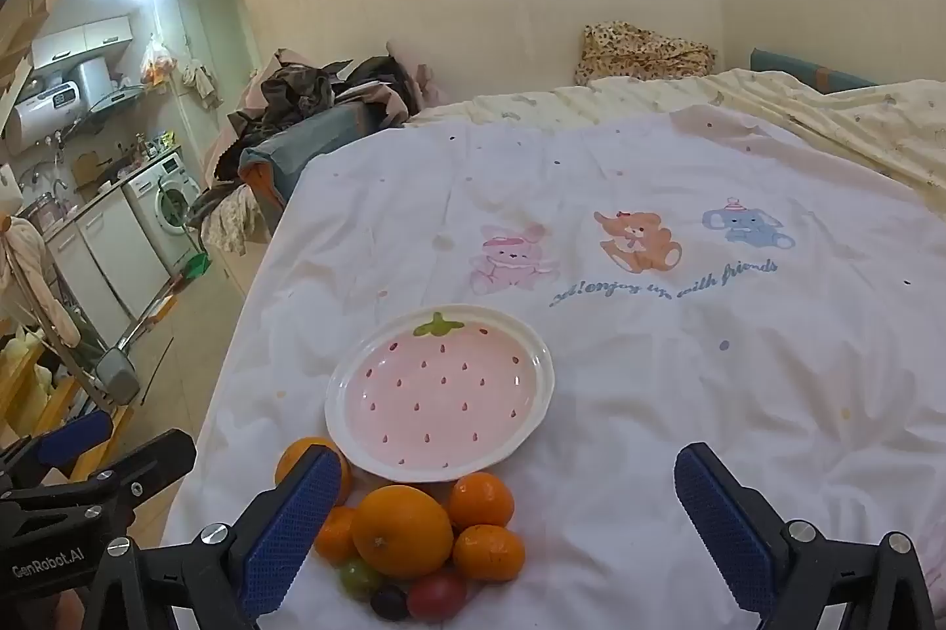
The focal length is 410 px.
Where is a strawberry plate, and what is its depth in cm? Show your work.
Position in the image: (446, 389)
Edge pixels: (331, 435), (548, 351)
Apparent size = √((548 − 331)² + (435 − 351)²) = 233 px
Actual size ≈ 19.7 cm
Distance from the camera = focal length × actual size ÷ apparent size = 410 × 19.7 ÷ 233 = 34.7 cm
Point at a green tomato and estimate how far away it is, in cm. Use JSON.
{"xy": [359, 578], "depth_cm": 21.2}
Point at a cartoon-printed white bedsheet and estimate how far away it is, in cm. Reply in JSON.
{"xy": [738, 288], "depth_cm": 36.7}
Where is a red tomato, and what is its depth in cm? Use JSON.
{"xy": [435, 596], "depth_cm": 19.8}
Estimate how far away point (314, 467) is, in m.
0.094
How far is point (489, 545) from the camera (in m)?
0.213
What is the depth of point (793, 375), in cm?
27.6
